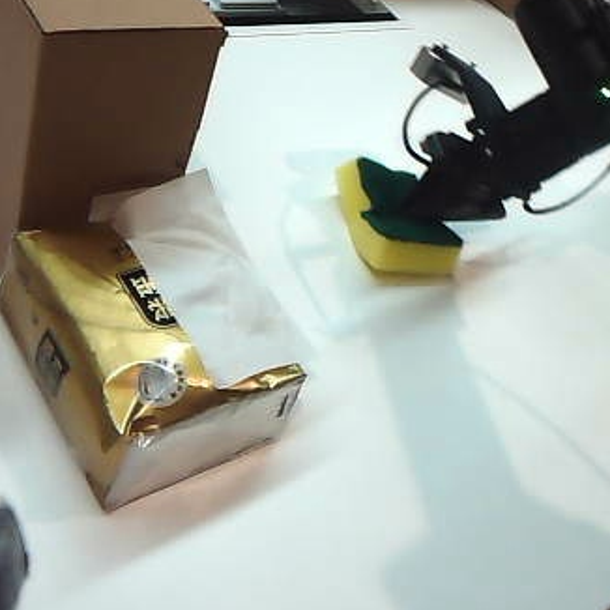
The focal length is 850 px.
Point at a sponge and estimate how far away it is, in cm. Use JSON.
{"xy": [397, 244], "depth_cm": 59.0}
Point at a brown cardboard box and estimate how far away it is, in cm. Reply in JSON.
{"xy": [47, 45], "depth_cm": 37.5}
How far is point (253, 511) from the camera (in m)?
0.432
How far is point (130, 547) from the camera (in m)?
0.394
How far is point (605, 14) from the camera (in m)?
0.558
